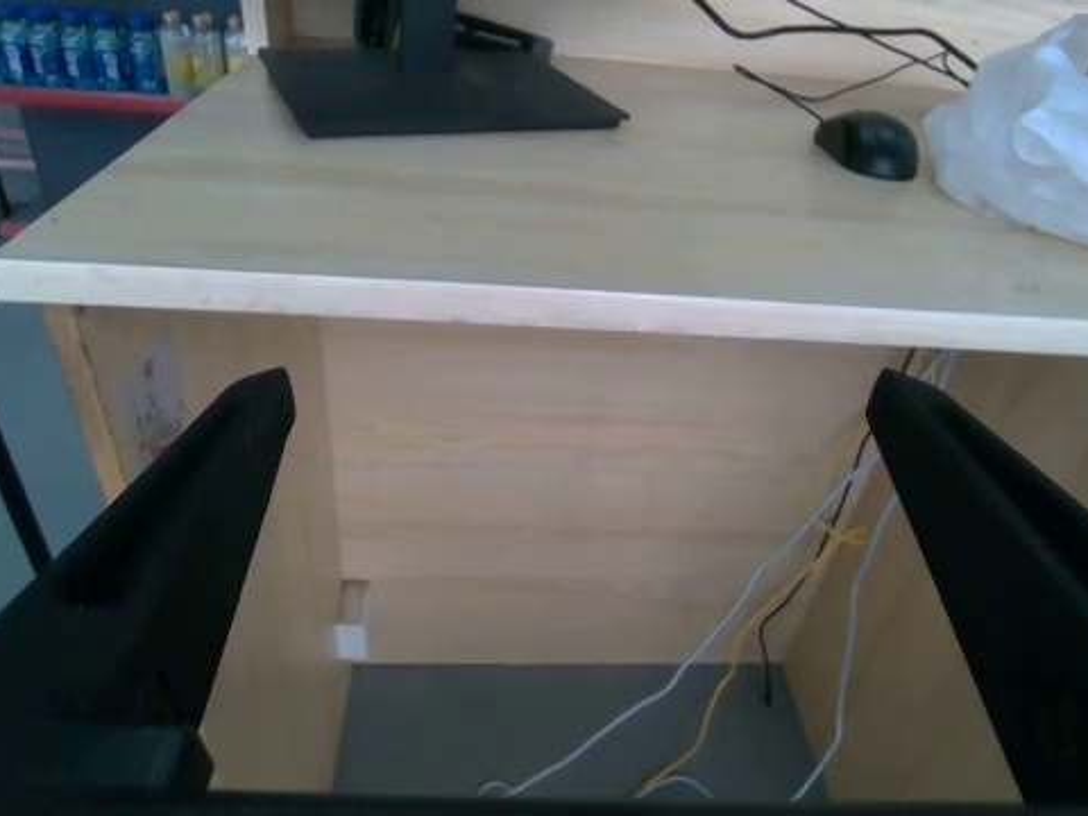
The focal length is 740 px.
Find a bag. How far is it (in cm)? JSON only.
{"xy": [1059, 155], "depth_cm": 37.0}
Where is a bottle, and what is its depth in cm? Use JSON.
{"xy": [107, 46], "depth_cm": 153.9}
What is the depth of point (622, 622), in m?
1.201
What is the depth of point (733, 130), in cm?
54.7
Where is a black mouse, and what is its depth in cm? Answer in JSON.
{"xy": [867, 139], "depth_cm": 49.2}
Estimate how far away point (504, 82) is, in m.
0.545
